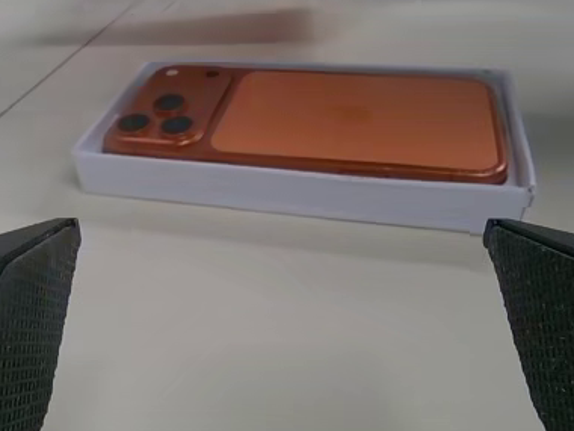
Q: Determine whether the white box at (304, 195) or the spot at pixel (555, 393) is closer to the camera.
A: spot at pixel (555, 393)
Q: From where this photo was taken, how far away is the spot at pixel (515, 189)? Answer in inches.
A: 8.2
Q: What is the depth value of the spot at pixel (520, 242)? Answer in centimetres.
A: 9.5
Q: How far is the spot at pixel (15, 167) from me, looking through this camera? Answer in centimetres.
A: 26.5
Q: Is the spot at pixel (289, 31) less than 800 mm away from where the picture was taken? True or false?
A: true
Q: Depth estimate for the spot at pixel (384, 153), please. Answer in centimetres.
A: 22.2
